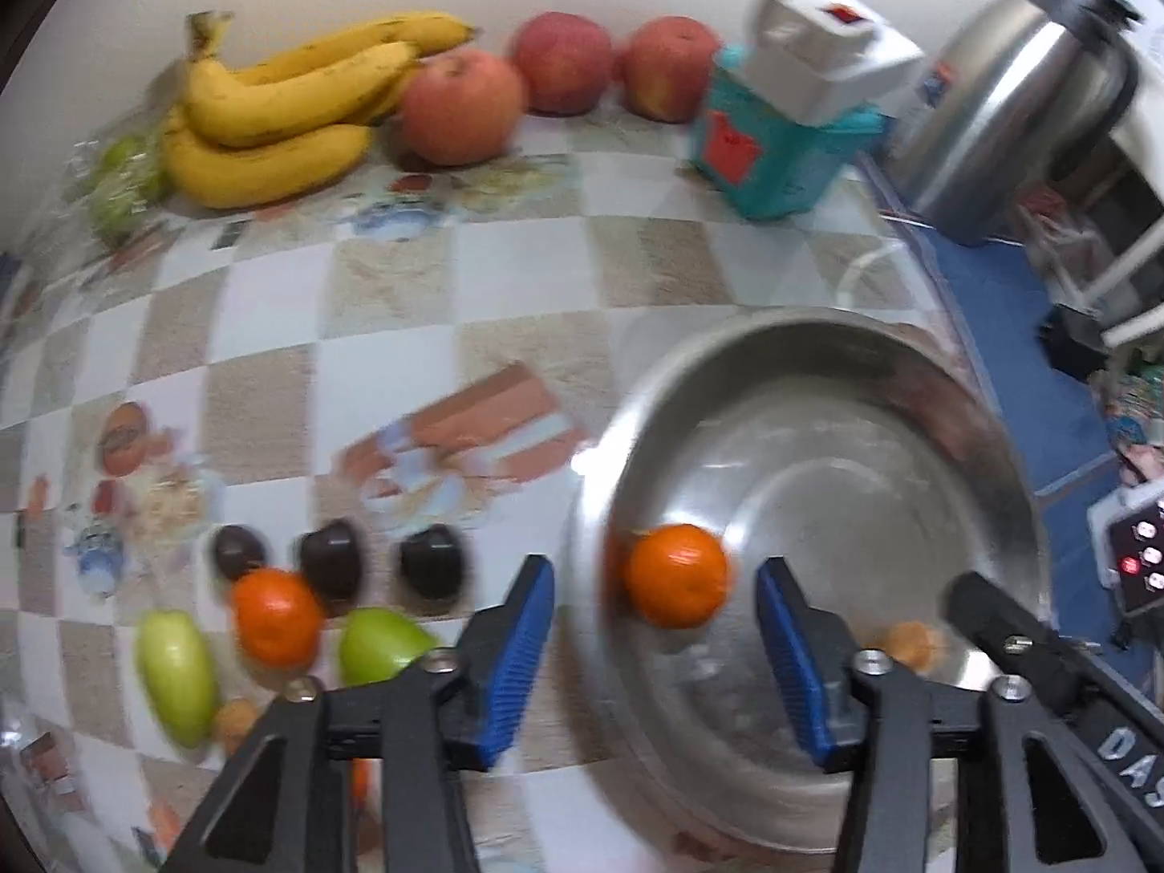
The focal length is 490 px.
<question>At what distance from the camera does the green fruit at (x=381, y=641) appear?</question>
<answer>Its depth is about 12.2 cm.</answer>
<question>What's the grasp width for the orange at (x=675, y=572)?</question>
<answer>3.4 cm wide.</answer>
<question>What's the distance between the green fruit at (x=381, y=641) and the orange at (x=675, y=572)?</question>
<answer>Around 9.5 cm, point to point.</answer>
